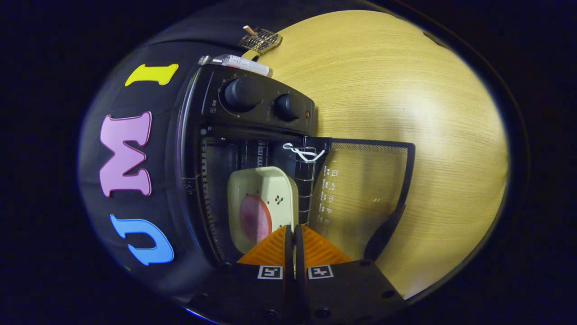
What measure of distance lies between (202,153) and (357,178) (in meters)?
0.198

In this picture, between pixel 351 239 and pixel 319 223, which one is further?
pixel 319 223

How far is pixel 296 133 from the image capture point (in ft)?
0.564

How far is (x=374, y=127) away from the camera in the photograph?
181mm

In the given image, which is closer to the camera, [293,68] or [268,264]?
[268,264]

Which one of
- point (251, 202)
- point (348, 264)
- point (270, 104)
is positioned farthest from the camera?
point (251, 202)

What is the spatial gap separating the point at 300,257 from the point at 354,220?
15.7cm

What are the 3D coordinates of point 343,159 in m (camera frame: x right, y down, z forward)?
(0.077, -0.017, 0.217)

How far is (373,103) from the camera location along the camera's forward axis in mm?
175

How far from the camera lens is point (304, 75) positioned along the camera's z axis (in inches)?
9.62

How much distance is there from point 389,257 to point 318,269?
213mm

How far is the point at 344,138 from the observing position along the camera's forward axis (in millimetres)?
212

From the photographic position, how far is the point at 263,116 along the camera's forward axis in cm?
13.1

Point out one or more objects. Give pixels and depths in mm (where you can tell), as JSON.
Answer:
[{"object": "wooden tabletop", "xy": [405, 113], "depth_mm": 145}, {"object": "wire rack", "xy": [306, 189]}, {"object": "cream dish", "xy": [263, 198]}, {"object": "toaster oven", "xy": [252, 149]}, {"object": "small wire basket", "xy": [260, 39]}, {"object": "white cord", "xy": [303, 155]}]

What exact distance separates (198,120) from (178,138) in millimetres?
22

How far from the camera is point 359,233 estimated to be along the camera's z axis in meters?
0.203

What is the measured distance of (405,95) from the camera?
5.38 inches

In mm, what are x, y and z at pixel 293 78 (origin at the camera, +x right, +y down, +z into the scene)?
(0, -223, 262)
